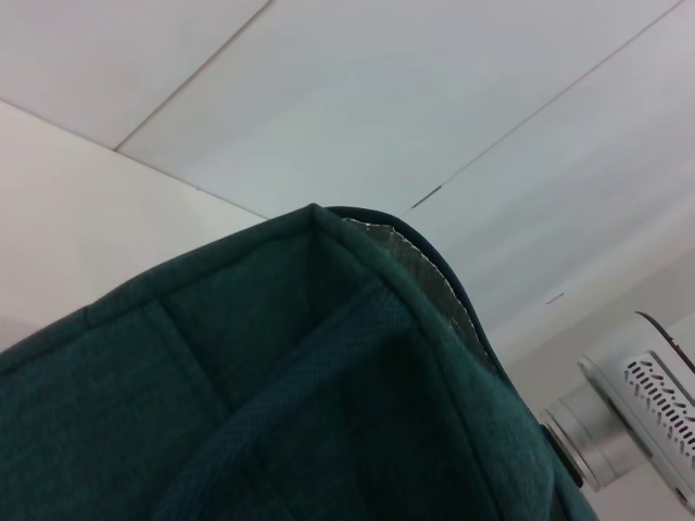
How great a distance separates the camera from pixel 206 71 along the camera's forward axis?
48.2cm

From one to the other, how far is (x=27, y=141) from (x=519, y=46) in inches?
16.88

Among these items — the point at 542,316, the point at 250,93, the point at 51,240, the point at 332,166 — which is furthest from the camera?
the point at 542,316

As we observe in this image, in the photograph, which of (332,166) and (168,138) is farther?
(332,166)

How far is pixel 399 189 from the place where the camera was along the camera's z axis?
29.02 inches

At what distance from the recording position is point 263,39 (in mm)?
481

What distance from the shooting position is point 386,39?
0.534 m

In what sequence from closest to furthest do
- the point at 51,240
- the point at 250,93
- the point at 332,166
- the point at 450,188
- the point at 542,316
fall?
the point at 51,240 < the point at 250,93 < the point at 332,166 < the point at 450,188 < the point at 542,316

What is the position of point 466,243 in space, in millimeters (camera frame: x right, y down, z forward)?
(179, -28, 944)

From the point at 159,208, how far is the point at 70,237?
0.112 m

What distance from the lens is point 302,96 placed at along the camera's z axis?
1.796 ft

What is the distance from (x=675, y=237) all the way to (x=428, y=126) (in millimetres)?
969

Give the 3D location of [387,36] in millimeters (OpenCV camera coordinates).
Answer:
(37, -182, 532)

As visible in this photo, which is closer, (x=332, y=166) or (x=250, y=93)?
(x=250, y=93)

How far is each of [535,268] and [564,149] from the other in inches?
14.72

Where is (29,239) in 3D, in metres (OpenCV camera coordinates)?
(-0.183, -0.014, 0.393)

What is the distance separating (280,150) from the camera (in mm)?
594

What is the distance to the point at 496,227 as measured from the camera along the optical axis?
94.1 cm

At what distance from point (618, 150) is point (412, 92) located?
432mm

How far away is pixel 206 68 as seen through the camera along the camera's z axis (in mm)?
481

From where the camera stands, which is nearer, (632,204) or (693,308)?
(632,204)

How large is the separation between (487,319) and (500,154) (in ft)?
1.883

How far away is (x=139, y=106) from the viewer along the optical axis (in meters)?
0.484
